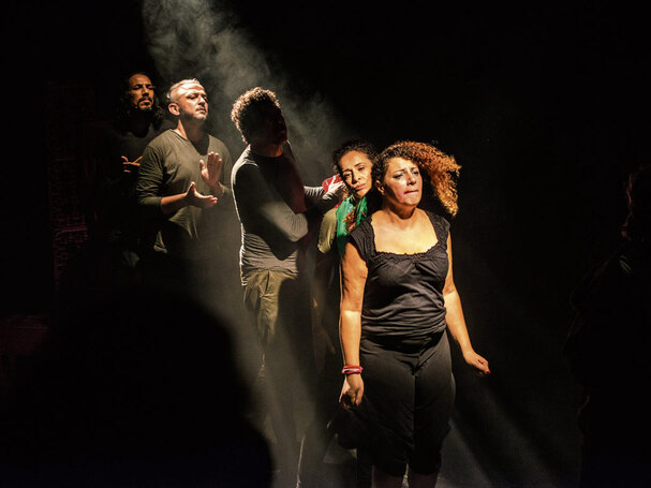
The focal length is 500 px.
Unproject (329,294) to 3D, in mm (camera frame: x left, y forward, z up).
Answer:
(-27, 3107, -313)

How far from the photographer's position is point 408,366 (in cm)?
264

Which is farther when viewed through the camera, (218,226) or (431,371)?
(218,226)

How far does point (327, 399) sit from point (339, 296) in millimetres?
672

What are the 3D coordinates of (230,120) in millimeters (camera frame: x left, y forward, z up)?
(624, 3258, 806)

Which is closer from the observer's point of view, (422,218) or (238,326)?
(422,218)

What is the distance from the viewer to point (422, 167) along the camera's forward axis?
2.80 m

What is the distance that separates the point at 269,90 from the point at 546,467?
10.1ft

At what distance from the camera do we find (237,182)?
3.09 m

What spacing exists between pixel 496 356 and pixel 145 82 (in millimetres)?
2905

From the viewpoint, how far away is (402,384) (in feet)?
8.62

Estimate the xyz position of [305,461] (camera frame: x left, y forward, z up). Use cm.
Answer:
(13, 320, -139)

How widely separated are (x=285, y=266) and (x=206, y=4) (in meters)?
1.76

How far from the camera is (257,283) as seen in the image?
3142 millimetres

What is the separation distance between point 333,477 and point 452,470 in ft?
2.71

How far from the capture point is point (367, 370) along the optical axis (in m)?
2.67

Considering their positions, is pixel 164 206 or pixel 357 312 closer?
pixel 357 312

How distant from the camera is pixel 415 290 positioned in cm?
264

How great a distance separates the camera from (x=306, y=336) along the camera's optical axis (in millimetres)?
3182

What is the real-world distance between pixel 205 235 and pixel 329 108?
114 centimetres

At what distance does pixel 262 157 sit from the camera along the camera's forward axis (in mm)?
3096
